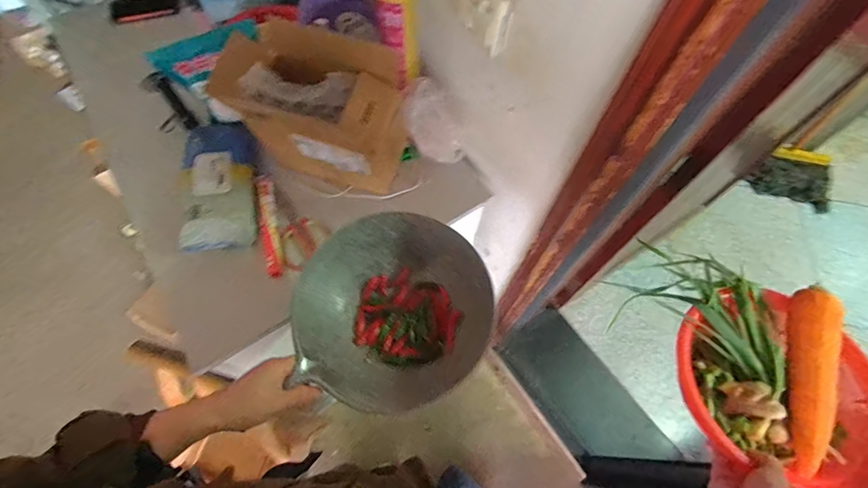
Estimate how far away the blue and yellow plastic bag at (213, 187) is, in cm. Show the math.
Opposite edges: (219, 123), (217, 250)
True span ≈ 23.3 cm
Span in the image = √((219 - 217)² + (250 - 123)²) = 127 px
Focal length ≈ 400 px
Distance = focal length × true span / span in the image = 400 × 23.3 / 127 = 73.4 cm
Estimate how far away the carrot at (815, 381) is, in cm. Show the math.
Opposite edges: (811, 286), (811, 477)
True span ≈ 23.9 cm
Span in the image = 477 - 286 = 191 px
Distance = focal length × true span / span in the image = 400 × 23.9 / 191 = 50.1 cm
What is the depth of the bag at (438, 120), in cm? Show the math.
Opposite edges: (420, 77), (445, 163)
True span ≈ 16.9 cm
Span in the image = √((445 - 420)² + (163 - 77)²) = 90 px
Distance = focal length × true span / span in the image = 400 × 16.9 / 90 = 75.1 cm
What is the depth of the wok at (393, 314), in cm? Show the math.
Opposite edges: (289, 312), (494, 312)
True span ≈ 25.9 cm
Span in the image = 494 - 289 = 205 px
Distance = focal length × true span / span in the image = 400 × 25.9 / 205 = 50.5 cm
